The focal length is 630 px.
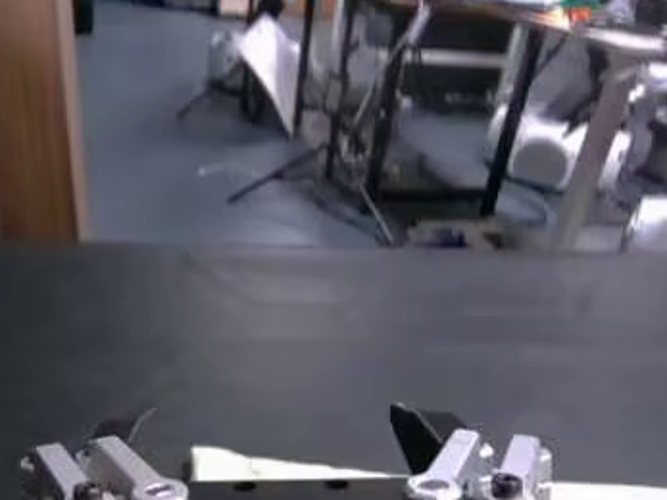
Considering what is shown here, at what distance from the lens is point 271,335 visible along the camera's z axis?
35.4 cm

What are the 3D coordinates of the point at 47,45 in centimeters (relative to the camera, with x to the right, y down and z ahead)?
(-35.8, -25.6, 75.8)

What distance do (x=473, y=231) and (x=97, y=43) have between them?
324.3 cm

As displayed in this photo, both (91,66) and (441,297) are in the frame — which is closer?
(441,297)

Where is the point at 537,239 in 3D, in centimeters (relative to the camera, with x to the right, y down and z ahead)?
(71.7, -3.5, 236.4)

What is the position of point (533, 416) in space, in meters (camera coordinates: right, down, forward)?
(0.100, 0.084, 0.331)

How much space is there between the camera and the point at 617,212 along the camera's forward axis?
2.70m

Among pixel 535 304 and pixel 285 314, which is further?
pixel 535 304

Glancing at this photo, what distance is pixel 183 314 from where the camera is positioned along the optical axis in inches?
14.02

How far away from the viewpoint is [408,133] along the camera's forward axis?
3.38 m

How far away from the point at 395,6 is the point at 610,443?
1.93 meters

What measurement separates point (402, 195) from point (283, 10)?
181.7 cm

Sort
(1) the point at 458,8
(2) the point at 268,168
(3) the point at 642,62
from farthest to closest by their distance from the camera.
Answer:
(2) the point at 268,168, (1) the point at 458,8, (3) the point at 642,62

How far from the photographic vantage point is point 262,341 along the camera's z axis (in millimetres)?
347

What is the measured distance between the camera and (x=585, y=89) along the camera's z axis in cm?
292.8

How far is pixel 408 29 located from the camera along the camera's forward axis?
2011 mm

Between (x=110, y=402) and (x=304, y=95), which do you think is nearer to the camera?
(x=110, y=402)

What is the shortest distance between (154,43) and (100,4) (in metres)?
1.53

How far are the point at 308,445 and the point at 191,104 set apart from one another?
3182mm

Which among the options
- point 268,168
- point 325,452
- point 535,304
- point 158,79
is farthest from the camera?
point 158,79

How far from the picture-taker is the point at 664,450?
32.5 centimetres

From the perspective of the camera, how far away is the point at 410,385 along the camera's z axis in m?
0.34

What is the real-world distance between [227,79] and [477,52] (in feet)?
4.76
